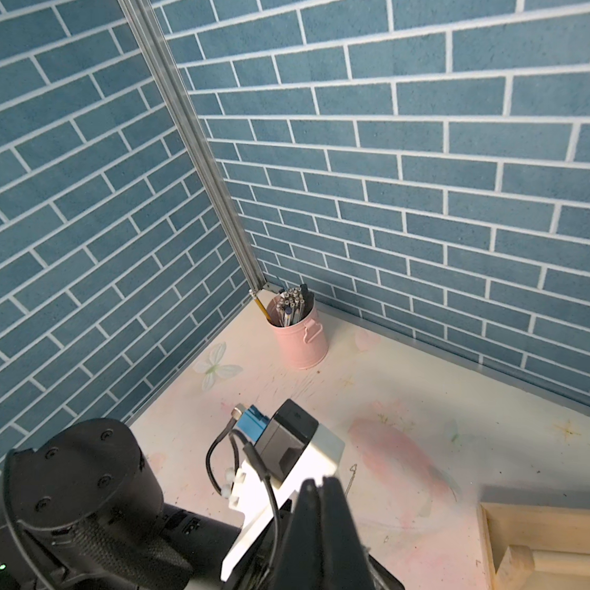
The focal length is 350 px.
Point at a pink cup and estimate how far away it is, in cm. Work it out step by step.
Location: (302, 341)
Edges: (281, 349), (323, 332)
Size in the image = sqrt((323 - 281)**2 + (349 - 332)**2) = 45 px
Physical size ~ 8.2 cm
Distance = focal length * physical size / size in the image = 350 * 8.2 / 45 = 63.8 cm
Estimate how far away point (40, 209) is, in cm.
54.9
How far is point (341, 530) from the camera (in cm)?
7.4
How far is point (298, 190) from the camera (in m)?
0.63
